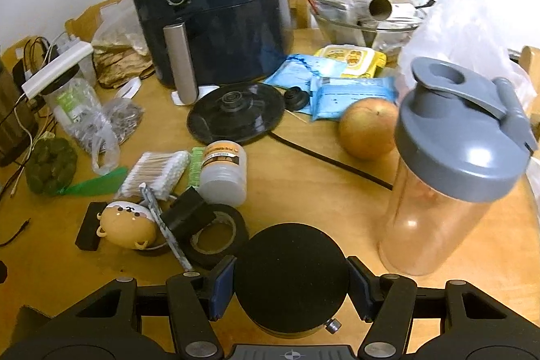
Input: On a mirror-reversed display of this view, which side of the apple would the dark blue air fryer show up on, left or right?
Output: right
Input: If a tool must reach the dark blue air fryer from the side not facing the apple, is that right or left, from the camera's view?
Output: left
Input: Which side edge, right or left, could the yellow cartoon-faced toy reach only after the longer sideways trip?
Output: right
